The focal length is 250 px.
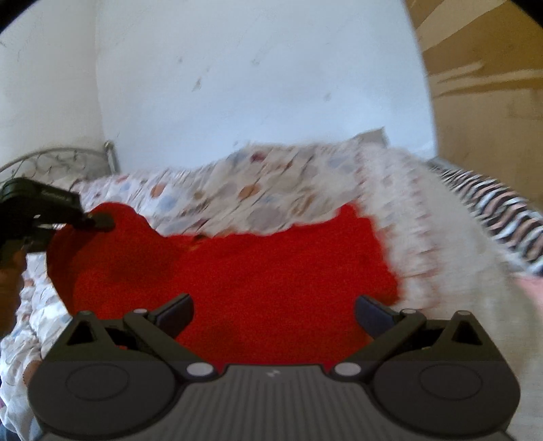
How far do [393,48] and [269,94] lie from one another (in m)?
0.814

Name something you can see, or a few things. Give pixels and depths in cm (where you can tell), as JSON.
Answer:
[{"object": "striped cloth", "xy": [502, 210]}, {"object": "metal headboard", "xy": [51, 163]}, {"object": "red knitted garment", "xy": [272, 278]}, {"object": "spotted duvet", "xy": [272, 183], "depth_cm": 58.0}, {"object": "wooden panel", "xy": [482, 102]}]

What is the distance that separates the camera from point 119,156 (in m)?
1.721

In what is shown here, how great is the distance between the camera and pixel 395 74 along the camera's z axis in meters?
1.101

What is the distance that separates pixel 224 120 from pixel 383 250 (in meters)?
1.484

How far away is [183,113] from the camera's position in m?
1.476

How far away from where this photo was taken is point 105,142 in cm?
164.1

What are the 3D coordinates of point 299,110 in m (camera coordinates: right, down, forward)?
(0.144, -0.735, 1.332)

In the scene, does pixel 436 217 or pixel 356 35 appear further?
pixel 356 35

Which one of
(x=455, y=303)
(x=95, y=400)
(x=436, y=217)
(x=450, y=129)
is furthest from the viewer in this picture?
(x=450, y=129)

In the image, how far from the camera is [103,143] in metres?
1.646

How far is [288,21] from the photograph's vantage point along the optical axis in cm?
109.0

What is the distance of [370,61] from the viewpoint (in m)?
1.104

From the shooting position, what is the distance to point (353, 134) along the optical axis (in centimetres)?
132.1

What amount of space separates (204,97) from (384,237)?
1.532 m

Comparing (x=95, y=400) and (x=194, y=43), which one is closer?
(x=95, y=400)

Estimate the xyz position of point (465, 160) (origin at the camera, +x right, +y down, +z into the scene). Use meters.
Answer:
(0.876, -0.348, 0.873)

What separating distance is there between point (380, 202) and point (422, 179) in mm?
153
